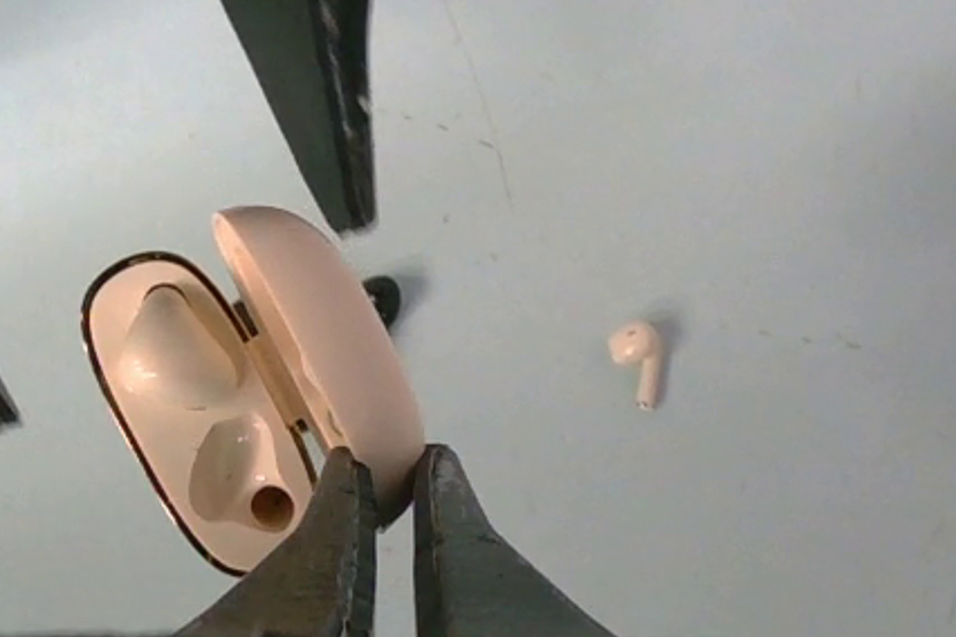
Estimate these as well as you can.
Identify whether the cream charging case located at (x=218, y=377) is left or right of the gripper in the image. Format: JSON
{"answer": "left"}
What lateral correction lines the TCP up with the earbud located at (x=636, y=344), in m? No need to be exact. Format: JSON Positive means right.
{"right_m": 0.09}
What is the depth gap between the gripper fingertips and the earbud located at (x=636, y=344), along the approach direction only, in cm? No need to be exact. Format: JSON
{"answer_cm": 15}
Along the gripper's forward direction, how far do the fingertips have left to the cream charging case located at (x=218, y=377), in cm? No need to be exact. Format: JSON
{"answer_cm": 1}
